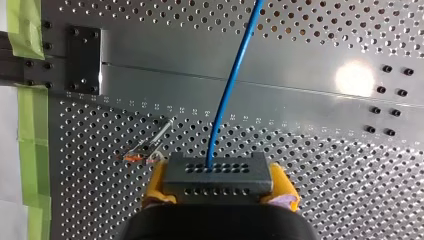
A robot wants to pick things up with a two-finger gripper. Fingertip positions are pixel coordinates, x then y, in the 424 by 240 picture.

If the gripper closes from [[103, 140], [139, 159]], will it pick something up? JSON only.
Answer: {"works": false, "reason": "slips"}

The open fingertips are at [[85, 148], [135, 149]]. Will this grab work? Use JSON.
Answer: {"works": false, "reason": "finger_hits_object"}

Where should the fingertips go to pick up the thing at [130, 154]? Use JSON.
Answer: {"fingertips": [[142, 167], [144, 134]]}

